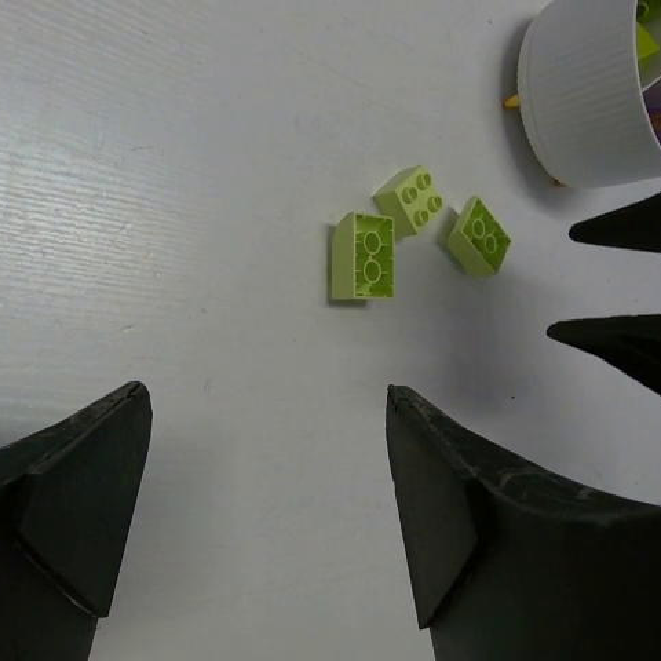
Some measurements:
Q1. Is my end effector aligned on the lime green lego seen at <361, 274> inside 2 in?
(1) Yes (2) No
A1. 2

